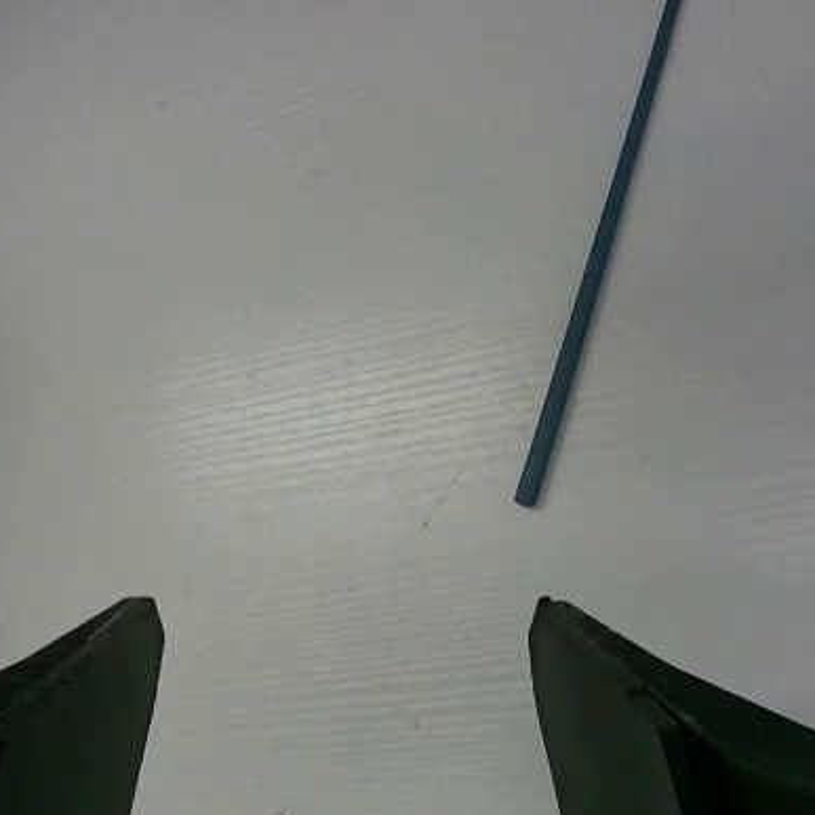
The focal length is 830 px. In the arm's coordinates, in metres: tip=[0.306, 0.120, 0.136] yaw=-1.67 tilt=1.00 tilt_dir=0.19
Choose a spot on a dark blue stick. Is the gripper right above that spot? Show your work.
Dark blue stick: pixel (592, 279)
Spot straight below the gripper: (512, 596)
Offset right in the picture ≈ 0.029 m
Offset up in the picture ≈ 0.101 m
Picture right, in the arm's axes = (cos(yaw), sin(yaw)) = (cos(-1.67), sin(-1.67)) = (-0.099, -0.995)
Picture up, in the arm's axes = (-sin(yaw), cos(yaw)) = (0.995, -0.099)
Move = offset right × picture right + offset up × picture up = 0.029 × (-0.099, -0.995) + 0.101 × (0.995, -0.099) = (0.098, -0.039) m
Goal = tip + move = (0.306, 0.120) + (0.098, -0.039) = (0.404, 0.081) m
Distance to move = √(0.098² + (-0.039)²) = 0.105 m
Lined up (within 0.02 m)? 0.105 ≥ 0.02, so no
